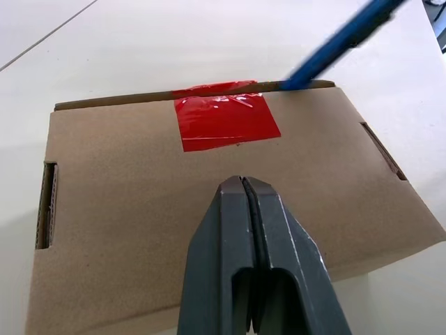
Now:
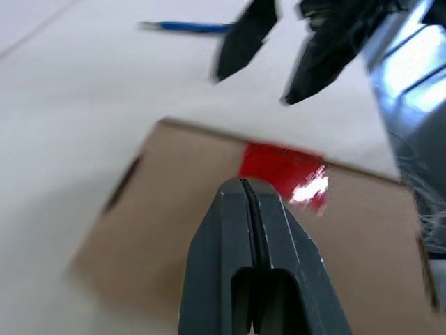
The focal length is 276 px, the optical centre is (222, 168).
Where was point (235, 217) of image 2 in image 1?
on the gripper
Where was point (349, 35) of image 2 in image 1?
moved
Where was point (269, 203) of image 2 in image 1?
on the gripper
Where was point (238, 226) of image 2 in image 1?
on the gripper
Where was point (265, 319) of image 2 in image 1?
on the gripper
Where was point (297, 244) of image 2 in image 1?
on the gripper
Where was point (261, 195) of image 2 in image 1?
on the gripper
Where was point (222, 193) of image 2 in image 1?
on the gripper
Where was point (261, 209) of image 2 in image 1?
on the gripper
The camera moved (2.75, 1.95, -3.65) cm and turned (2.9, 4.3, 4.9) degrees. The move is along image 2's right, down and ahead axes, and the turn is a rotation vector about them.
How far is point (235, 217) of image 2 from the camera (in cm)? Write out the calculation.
Match in image 1: it moves with the camera, so can't triangulate
Depth: about 6.5 cm
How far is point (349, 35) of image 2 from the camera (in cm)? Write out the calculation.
Match in image 1: it moved, so can't triangulate
Depth: about 13.2 cm
